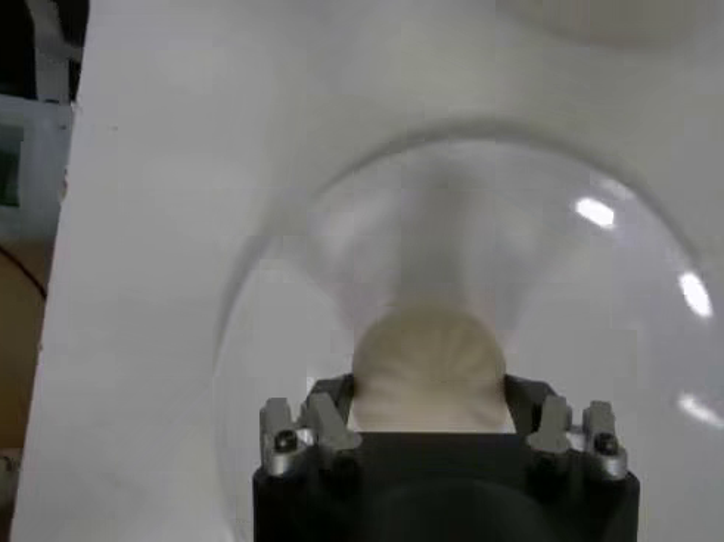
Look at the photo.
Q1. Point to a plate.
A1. column 593, row 296

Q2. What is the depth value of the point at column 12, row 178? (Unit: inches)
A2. 31.6

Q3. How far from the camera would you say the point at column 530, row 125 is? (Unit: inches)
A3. 11.9

